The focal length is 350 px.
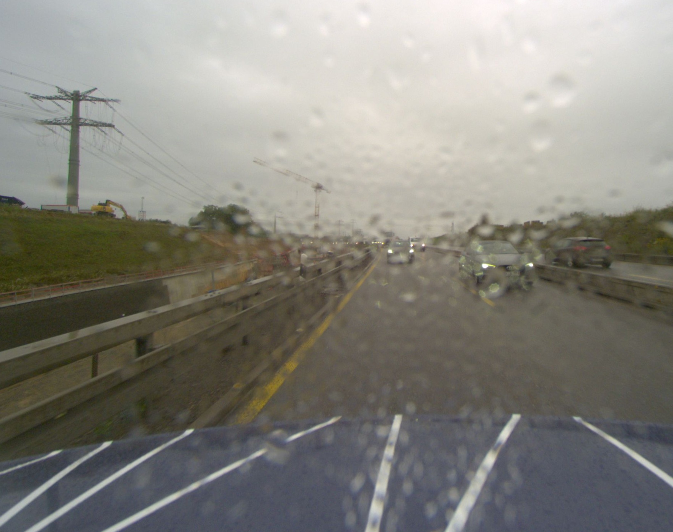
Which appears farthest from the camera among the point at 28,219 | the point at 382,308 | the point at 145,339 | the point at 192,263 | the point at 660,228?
the point at 192,263

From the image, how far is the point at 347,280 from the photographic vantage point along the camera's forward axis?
13.6 meters

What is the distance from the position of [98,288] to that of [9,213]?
71.6ft

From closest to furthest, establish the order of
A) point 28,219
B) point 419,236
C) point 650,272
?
point 650,272, point 419,236, point 28,219

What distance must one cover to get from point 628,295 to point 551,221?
52.3m

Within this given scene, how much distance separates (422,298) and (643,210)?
109 ft

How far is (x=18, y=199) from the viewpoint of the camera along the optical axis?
67.2 meters

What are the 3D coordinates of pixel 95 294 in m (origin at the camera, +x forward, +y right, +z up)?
(51.98, -29.78, -3.37)

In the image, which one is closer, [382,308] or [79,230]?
[382,308]

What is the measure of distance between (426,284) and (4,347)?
46012mm

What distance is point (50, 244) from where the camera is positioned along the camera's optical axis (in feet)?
190

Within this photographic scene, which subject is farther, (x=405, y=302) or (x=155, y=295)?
(x=155, y=295)

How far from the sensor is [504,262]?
33.4 ft

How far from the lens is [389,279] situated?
551 inches

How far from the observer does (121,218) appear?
8536cm

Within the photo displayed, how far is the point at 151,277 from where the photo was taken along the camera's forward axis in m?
62.0

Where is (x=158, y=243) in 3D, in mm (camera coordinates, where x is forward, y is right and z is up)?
(79540, -34790, 5063)

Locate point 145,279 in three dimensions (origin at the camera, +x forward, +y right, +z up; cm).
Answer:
(6062, -2814, -172)

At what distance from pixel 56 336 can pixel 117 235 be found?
29471mm

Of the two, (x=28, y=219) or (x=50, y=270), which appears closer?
(x=50, y=270)

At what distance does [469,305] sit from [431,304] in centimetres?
95

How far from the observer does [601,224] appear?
111 feet

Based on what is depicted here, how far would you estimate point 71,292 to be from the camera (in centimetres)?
4865
